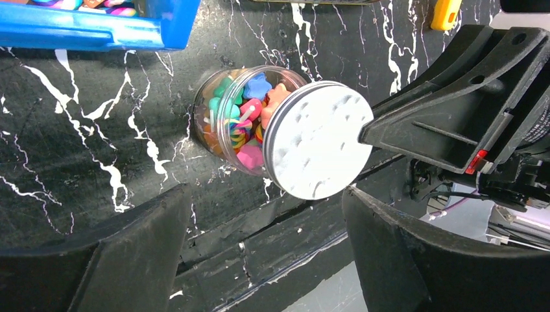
[INFO] the blue bin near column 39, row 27 offset from the fingertips along pointing direction: 1.9 inches
[INFO] the blue bin lateral side relative to the gripper: Left
[INFO] the jar near column 285, row 127 sideways distance from gripper: Right by 0.5 inches
[INFO] range to the white lid from gripper tips: 2.2 inches
[INFO] end effector advance needed to reach the jar near column 285, row 127: 1.7 inches
